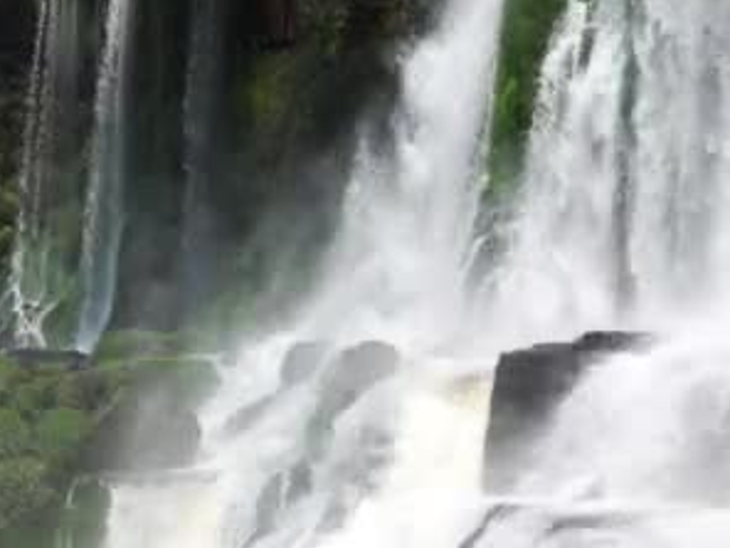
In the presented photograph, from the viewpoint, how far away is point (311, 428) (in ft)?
49.8

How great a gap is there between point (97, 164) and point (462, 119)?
300 inches

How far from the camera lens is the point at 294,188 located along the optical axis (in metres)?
23.3

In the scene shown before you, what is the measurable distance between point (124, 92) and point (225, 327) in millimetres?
5463

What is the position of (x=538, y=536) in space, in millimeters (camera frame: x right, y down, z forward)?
(1177, 1779, 10722)

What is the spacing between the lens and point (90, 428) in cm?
1557

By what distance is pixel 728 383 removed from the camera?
12.7 metres

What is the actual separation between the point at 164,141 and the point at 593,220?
31.5 feet

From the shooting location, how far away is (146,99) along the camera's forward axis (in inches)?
1026

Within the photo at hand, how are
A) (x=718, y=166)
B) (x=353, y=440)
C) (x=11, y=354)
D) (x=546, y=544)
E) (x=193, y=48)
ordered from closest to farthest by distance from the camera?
(x=546, y=544) → (x=353, y=440) → (x=718, y=166) → (x=11, y=354) → (x=193, y=48)

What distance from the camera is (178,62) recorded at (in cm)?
2586

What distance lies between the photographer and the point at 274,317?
22291 millimetres

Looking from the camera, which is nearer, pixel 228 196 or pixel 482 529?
pixel 482 529

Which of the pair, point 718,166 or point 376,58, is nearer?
point 718,166

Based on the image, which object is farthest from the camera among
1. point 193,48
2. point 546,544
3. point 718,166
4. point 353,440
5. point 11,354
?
point 193,48

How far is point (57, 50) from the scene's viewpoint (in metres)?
27.5

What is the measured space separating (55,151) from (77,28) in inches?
85.8

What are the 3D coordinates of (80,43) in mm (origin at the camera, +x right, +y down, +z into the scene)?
(-4947, -4004, 27362)

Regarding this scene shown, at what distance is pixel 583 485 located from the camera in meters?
12.7

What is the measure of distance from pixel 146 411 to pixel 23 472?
1.99 m

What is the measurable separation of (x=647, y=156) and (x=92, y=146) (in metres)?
11.5

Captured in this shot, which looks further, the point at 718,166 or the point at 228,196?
the point at 228,196

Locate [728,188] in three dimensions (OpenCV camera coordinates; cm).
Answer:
(399, -93, 1741)
